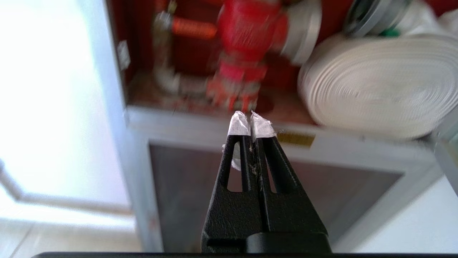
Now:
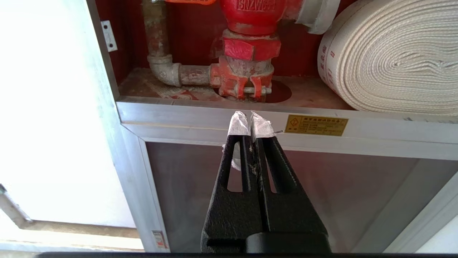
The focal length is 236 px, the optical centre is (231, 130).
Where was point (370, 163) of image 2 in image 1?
[332, 169]
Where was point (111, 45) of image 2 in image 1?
[126, 59]
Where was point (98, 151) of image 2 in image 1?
[97, 138]
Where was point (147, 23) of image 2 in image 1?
[154, 42]
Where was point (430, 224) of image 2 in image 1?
[378, 220]
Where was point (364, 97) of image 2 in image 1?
[331, 117]
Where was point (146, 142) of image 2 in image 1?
[148, 142]
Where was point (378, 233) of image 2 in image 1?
[337, 225]
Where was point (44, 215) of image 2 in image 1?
[39, 192]
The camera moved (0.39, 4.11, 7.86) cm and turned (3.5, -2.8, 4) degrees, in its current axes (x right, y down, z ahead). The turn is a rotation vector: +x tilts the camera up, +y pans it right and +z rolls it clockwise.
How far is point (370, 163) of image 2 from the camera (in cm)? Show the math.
In image 1: (332, 169)
Lens distortion: small
Without the rotation = (332, 169) rotated by (-3.5, 2.8, -4) degrees = (350, 177)
Parallax in x = 350 - 370 = -20 px
Pixels from centre = 350 - 231 = 119 px
Depth = (focal length × move right - pixels from centre × move ahead) / parallax = (236 × 0.39 - 119 × 7.86) / (-20) = (92.04 - 935.34) / (-20) = -843.3 / (-20) = 42.2 cm
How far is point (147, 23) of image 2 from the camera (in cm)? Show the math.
In image 1: (154, 42)
Lens distortion: small
Without the rotation = (154, 42) rotated by (-3.5, 2.8, -4) degrees = (163, 64)
Parallax in y = 64 - 23 = 41 px
Pixels from centre = 64 - 130 = -66 px
Depth = (focal length × move down - pixels from centre × move ahead) / parallax = (236 × 4.11 - (-66) × 7.86) / 41 = (969.96 - (-518.76)) / 41 = 1488.72 / 41 = 36.3 cm
